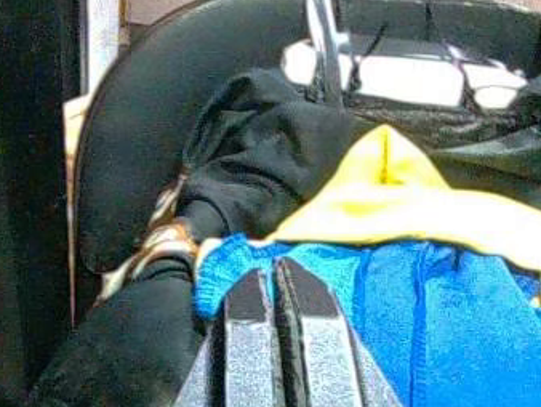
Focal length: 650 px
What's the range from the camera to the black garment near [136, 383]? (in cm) 21.6
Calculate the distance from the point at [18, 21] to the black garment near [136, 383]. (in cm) 16.3
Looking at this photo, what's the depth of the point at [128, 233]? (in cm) 40.4
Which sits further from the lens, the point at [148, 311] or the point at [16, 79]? point at [16, 79]
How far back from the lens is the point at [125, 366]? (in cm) 22.2
